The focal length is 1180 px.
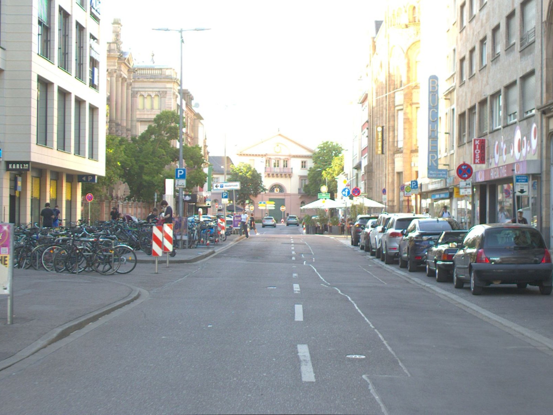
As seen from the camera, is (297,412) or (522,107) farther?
(522,107)

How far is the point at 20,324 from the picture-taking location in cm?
1476

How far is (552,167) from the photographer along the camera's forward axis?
43.2 meters

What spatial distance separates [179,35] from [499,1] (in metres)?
16.8

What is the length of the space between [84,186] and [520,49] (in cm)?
3468

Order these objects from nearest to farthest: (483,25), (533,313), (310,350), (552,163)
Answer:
(310,350)
(533,313)
(552,163)
(483,25)

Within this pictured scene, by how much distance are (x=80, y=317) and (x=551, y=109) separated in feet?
96.6

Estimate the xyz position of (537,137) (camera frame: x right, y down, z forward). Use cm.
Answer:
(1009, -270, 4592)

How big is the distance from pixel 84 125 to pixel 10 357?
54900 mm

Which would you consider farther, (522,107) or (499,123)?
(499,123)

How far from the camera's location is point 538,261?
22937 millimetres

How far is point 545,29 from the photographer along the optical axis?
45.6 metres

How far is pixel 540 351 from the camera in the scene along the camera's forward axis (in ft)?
49.7

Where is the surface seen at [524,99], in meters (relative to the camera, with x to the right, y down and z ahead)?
(10.37, -4.49, 49.68)

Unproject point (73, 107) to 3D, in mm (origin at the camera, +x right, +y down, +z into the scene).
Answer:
(-11485, -5607, 66706)

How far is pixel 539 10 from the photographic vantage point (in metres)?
46.7

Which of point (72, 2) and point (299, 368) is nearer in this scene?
point (299, 368)

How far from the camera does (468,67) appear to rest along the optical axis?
6491cm

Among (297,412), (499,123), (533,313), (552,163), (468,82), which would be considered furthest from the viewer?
(468,82)

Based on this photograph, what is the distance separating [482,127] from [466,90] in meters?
5.57

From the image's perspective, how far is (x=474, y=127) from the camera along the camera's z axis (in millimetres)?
64764

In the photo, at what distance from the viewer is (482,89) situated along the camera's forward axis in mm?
60229

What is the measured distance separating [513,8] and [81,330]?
39.2 meters
